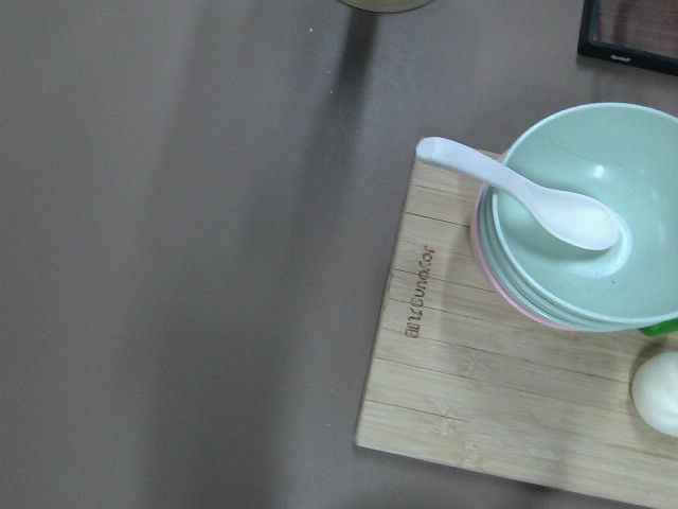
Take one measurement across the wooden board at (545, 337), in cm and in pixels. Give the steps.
Real span ~ 20.4 cm
Endpoints: (384, 303), (644, 359)
Span in the image = sqrt((644 - 384)**2 + (359 - 303)**2) = 266 px
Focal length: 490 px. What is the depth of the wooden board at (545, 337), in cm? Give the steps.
Depth = focal length * real span / span in the image = 490 * 20.4 / 266 = 37.6 cm
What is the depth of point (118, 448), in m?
0.355
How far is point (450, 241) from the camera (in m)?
0.376
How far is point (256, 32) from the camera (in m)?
0.407
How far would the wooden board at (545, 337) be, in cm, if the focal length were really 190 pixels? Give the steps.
Depth = focal length * real span / span in the image = 190 * 20.4 / 266 = 14.6 cm
